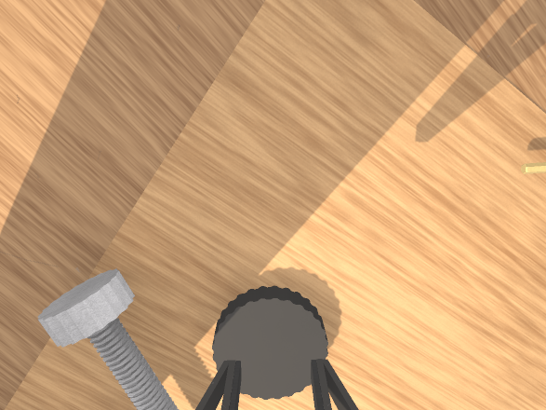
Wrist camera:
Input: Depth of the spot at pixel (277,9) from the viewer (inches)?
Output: 6.9
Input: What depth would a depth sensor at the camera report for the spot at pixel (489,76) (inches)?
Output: 7.2
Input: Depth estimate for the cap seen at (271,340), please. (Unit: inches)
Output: 7.9
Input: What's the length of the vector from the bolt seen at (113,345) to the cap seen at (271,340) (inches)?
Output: 2.9
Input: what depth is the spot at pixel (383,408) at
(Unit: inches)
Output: 9.0
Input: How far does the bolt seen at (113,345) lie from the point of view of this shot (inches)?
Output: 7.3
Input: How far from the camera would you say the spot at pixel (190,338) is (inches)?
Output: 8.4
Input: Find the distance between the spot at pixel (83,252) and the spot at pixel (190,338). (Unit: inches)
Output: 2.8
